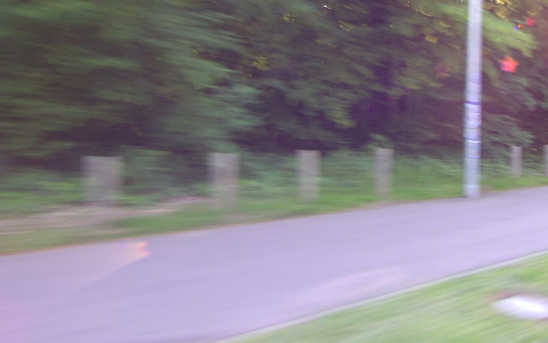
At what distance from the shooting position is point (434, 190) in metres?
10.5

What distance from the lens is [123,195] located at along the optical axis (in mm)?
8580

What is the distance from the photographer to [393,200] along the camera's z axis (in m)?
9.46

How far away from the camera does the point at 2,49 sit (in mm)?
7986

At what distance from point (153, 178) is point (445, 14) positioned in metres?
6.93

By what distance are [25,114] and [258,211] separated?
3.69 m

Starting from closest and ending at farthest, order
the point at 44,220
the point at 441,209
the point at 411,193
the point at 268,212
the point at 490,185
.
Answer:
the point at 44,220 → the point at 268,212 → the point at 441,209 → the point at 411,193 → the point at 490,185

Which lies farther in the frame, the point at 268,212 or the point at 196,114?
the point at 196,114

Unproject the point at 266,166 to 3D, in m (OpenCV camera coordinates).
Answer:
(-0.12, -0.10, 11.53)

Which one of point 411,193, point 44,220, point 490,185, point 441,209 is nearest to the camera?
point 44,220

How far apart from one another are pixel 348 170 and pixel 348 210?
335cm

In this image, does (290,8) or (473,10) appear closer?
(473,10)

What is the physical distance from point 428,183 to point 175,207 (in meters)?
5.64

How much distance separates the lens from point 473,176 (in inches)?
494

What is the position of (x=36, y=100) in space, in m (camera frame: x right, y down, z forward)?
(-3.54, -1.04, 8.62)

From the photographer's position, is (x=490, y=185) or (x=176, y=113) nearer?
(x=176, y=113)

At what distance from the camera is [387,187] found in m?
9.93

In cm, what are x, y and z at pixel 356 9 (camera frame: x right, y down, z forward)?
(190, -355, 1225)

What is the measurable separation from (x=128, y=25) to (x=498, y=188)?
7691mm

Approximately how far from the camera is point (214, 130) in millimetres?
10846

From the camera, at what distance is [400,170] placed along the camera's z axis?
11906mm

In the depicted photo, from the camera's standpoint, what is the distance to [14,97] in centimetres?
896

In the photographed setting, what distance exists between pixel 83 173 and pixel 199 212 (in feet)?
8.06
